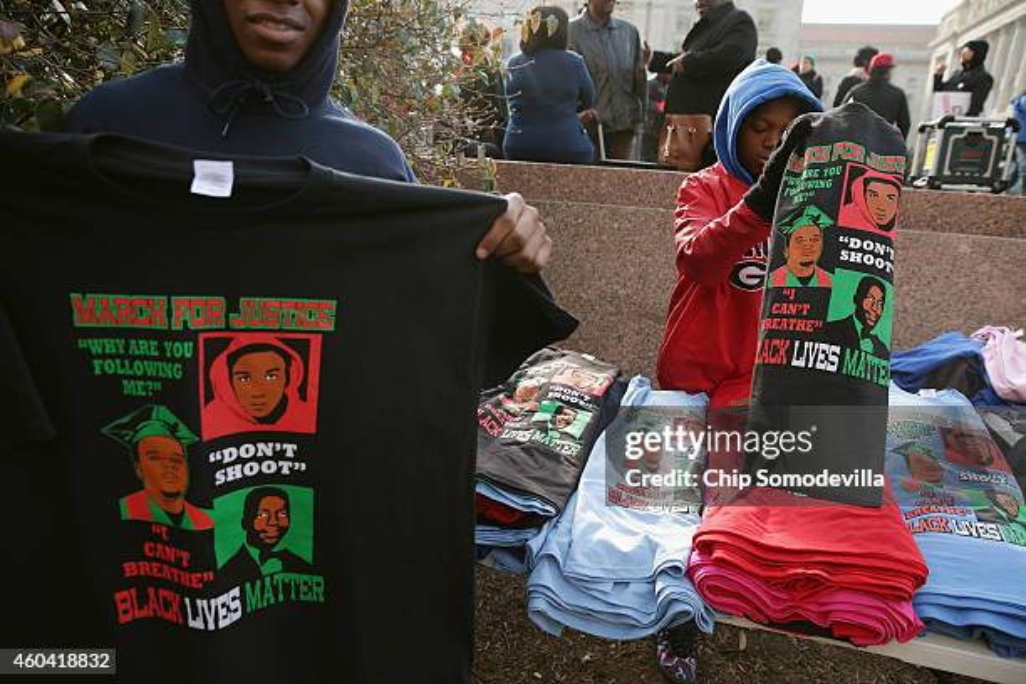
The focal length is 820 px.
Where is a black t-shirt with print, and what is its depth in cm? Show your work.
Pixel: (830, 307)
Opposite edges: (813, 495), (850, 103)
Size in the image = √((850 - 813)² + (495 - 103)²) = 394 px
Physical size ≈ 57.6 cm
Distance from the camera = focal length × physical size / size in the image = 820 × 57.6 / 394 = 119.9 cm
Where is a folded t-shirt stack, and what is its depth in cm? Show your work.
Pixel: (961, 517)
Opposite edges: (924, 396), (1001, 654)
Size in the image = √((1001 - 924)² + (654 - 396)²) = 269 px
Physical size ≈ 41.5 cm
Distance from the camera = focal length × physical size / size in the image = 820 × 41.5 / 269 = 126.5 cm
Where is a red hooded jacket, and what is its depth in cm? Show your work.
Pixel: (715, 289)
Opposite edges: (713, 401), (721, 165)
Size in the image = √((721 - 713)² + (401 - 165)²) = 236 px
Physical size ≈ 45.3 cm
Distance from the camera = focal length × physical size / size in the image = 820 × 45.3 / 236 = 157.4 cm
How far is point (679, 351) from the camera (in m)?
1.601
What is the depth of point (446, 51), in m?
1.935
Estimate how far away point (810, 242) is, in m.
1.200
